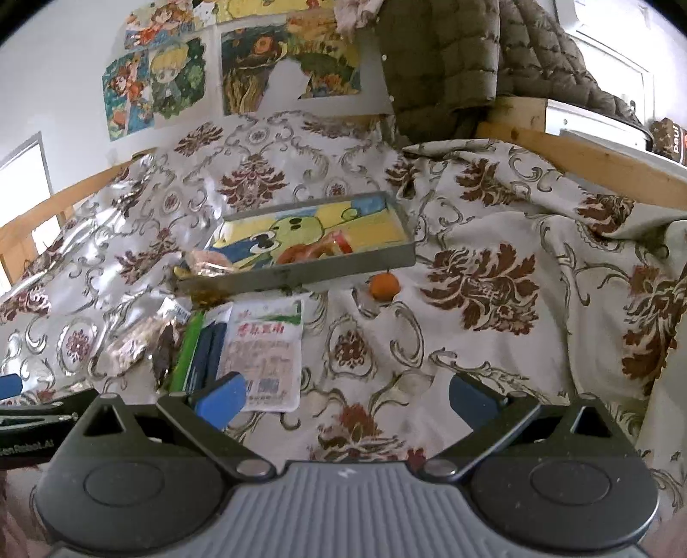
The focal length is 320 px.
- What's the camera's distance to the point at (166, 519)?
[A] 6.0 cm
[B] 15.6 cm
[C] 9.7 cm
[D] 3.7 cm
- D
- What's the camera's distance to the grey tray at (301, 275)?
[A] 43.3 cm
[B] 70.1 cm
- A
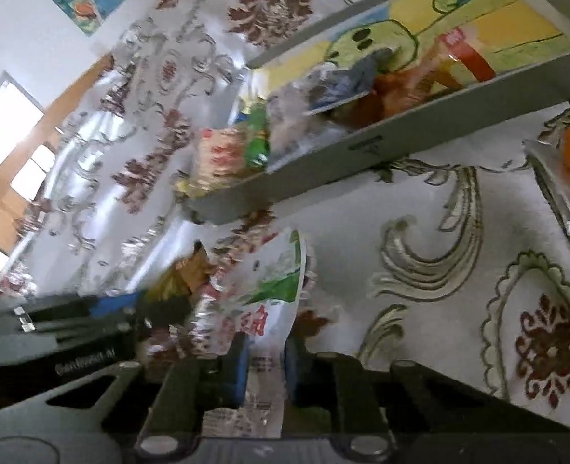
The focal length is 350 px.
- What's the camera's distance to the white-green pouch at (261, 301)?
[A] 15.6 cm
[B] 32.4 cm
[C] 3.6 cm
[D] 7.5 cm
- A
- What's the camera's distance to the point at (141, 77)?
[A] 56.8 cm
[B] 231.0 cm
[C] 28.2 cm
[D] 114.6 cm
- A
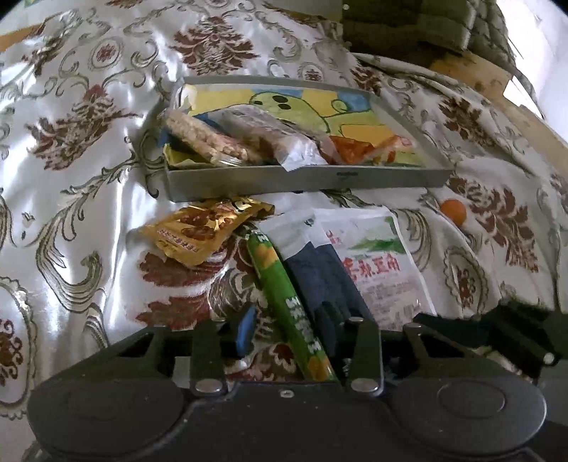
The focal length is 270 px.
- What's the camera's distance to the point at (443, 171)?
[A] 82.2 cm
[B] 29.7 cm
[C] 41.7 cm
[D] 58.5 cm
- B
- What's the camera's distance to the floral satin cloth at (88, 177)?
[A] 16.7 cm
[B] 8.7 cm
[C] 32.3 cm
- A
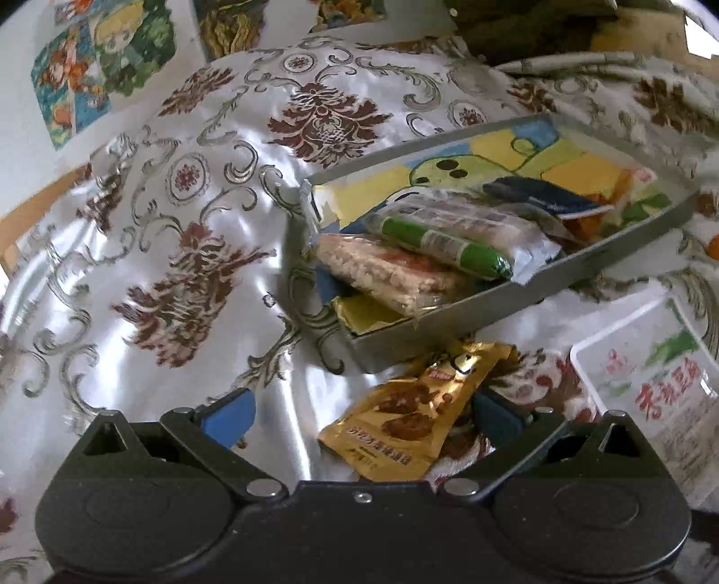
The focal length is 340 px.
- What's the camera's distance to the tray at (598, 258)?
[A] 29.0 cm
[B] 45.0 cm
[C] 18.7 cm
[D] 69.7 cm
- C
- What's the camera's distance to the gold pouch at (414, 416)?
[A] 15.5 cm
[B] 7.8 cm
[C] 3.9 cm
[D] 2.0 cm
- A
